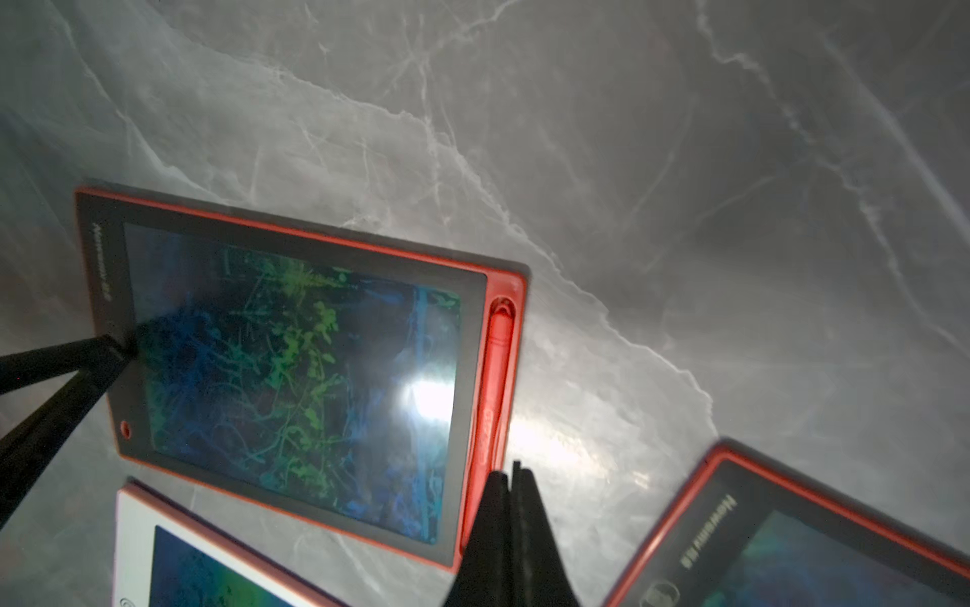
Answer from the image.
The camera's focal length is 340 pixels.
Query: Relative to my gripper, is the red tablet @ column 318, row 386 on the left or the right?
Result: left
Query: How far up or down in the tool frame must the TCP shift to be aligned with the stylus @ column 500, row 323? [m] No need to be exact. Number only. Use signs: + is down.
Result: -0.02
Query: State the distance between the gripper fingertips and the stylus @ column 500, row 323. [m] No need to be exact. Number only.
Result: 0.06
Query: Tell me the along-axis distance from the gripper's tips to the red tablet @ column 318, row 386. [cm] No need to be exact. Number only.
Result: 6
